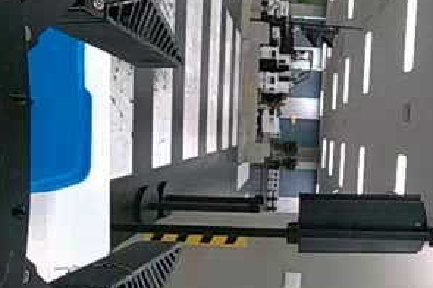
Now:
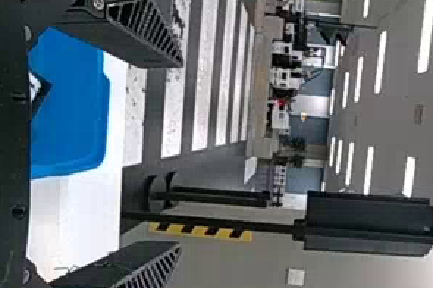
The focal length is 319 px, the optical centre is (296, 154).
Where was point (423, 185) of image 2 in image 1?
[414, 182]
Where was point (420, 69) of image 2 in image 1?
[406, 68]
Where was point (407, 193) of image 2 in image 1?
[399, 190]
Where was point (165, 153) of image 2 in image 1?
[155, 163]
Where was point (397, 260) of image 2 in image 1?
[391, 258]
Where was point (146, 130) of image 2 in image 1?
[135, 141]
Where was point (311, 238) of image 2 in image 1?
[306, 241]
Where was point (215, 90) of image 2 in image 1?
[203, 97]
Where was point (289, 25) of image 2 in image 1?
[275, 30]
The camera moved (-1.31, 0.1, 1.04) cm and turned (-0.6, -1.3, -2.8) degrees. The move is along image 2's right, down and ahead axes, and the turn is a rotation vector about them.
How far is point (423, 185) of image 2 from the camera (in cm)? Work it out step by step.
Same point in image 1: (414, 182)
Lens distortion: small
Corrected for the turn = (414, 182) rotated by (0.6, 1.3, 2.8) degrees = (421, 185)
Disparity in x = 421 - 423 = -2 px, too small to triangulate
Estimated depth ≈ 394.9 cm
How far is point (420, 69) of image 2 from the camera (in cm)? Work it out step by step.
Same point in image 1: (406, 68)
Lens distortion: small
Corrected for the turn = (406, 68) rotated by (0.6, 1.3, 2.8) degrees = (419, 69)
Disparity in x = 419 - 420 = -1 px, too small to triangulate
Estimated depth ≈ 441.5 cm
